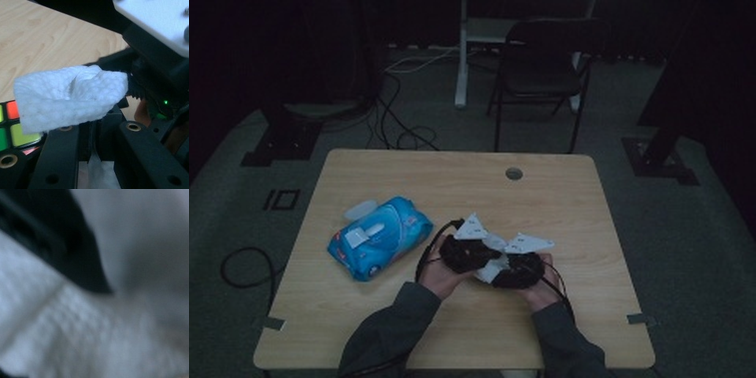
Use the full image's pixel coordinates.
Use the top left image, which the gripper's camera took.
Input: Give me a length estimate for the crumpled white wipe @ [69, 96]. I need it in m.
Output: 0.056 m
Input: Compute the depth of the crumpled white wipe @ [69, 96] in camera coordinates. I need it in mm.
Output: 92 mm
